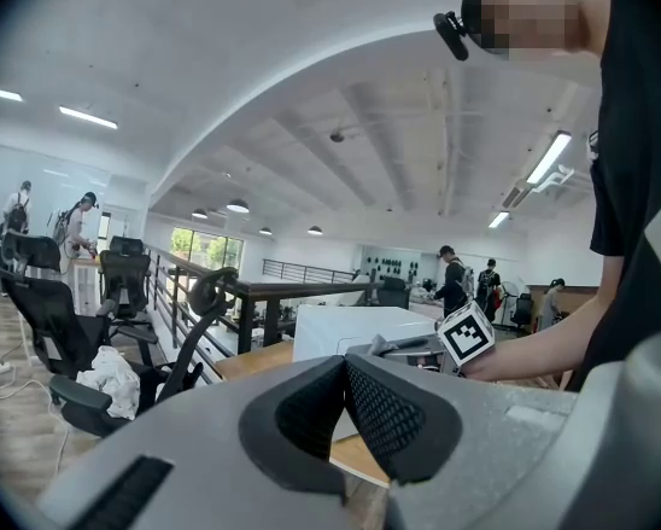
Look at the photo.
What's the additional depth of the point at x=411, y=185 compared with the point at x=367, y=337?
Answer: Roughly 3.71 m.
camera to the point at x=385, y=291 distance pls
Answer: Roughly 2.19 m.
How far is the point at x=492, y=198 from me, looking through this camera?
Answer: Roughly 3.36 m.
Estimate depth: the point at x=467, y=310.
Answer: Roughly 0.22 m.
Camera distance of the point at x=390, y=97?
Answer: Roughly 1.93 m.
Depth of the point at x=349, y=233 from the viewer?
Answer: Roughly 5.62 m.
